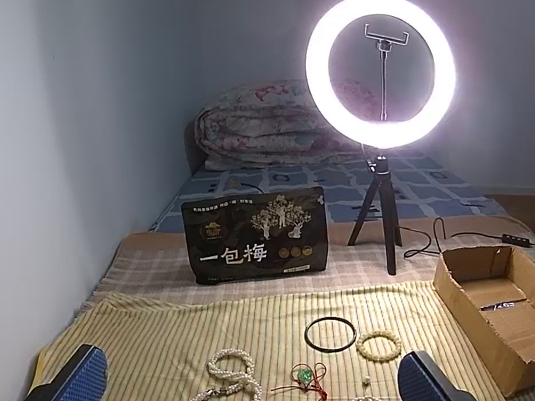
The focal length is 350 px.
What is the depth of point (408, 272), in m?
0.585
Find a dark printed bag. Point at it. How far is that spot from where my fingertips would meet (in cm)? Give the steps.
Where the fingertips would meet: pixel (247, 342), depth ≈ 13.1 cm
Dark printed bag: pixel (246, 236), depth ≈ 58.6 cm
Forward = object depth - fingertip depth = 58.6 - 13.1 = 45.5 cm
Right of the fingertips ≈ -0.3 cm
Down from the fingertips ≈ -5.7 cm
Distance = √(forward² + right² + down²) = √(45.5² + (-0.3)² + (-5.7)²) = 45.9 cm
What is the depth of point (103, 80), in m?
0.658
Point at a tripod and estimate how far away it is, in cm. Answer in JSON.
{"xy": [382, 184], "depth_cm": 58.0}
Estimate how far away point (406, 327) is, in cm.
45.8
